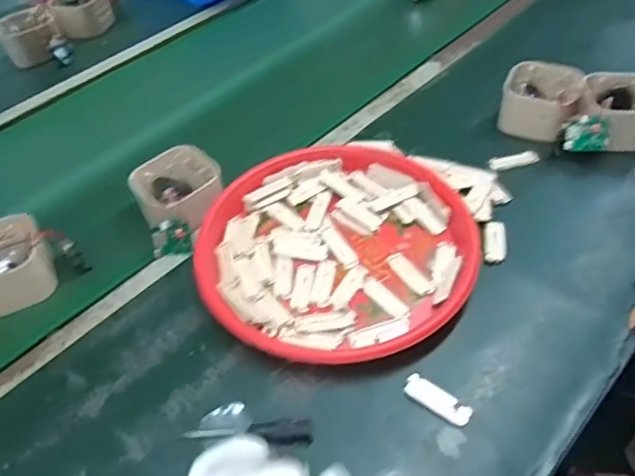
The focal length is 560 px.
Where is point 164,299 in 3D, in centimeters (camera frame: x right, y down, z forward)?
(-15.8, 6.4, 57.6)

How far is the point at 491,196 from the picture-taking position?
65.1cm

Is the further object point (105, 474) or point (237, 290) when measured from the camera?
point (237, 290)

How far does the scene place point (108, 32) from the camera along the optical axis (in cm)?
101.3

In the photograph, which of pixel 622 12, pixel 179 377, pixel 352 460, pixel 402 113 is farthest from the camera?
pixel 622 12

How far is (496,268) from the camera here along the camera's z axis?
0.59 m

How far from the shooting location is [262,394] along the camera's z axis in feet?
1.68

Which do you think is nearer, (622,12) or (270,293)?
(270,293)

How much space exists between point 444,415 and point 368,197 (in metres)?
0.27

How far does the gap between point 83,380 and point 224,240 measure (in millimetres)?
199

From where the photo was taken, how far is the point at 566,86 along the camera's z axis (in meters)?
0.70

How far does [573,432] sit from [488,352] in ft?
0.33

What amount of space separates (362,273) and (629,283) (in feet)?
0.89

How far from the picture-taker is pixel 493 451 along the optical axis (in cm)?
46.6

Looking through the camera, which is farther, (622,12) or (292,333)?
(622,12)

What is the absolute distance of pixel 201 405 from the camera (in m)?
0.51

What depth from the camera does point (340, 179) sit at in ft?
2.19

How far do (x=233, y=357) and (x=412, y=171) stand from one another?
301 millimetres

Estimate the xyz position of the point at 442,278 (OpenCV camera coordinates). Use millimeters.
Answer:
(128, 41, 576)

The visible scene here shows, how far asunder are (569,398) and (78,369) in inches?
17.76

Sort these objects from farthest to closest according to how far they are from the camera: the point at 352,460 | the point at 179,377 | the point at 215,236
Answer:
the point at 215,236 → the point at 179,377 → the point at 352,460

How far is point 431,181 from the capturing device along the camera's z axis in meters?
0.64

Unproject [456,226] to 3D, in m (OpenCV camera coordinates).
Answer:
(0.150, -0.012, 0.607)
